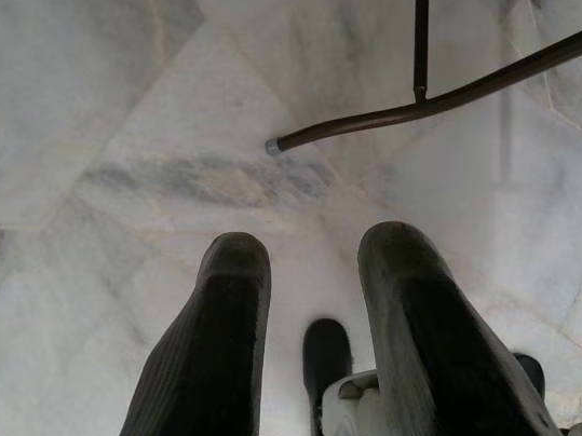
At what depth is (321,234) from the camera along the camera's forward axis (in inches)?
26.93

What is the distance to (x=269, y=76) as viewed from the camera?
2.368ft

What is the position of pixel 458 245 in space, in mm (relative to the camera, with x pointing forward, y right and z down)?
(689, 262, 43)

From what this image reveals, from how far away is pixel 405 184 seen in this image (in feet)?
2.294

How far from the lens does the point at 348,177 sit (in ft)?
2.292

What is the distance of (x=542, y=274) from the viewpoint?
0.686 m

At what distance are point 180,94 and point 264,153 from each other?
0.168m

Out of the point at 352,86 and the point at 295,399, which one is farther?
the point at 352,86

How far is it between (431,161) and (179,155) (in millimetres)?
402

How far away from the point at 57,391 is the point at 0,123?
436 mm

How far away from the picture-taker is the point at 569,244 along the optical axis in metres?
0.695

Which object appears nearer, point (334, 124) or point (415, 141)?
point (334, 124)

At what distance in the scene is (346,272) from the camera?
676 millimetres

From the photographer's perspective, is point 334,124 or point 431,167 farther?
point 431,167

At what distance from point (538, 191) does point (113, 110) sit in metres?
0.696

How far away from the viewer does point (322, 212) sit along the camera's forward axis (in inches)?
27.14

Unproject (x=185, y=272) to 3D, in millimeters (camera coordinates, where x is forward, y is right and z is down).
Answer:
(672, -163, 84)

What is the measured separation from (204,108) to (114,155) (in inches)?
6.38

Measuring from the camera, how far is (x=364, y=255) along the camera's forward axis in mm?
147

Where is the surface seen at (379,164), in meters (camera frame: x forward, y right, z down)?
(0.703, 0.140, -0.085)

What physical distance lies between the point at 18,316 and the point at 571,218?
2.884ft
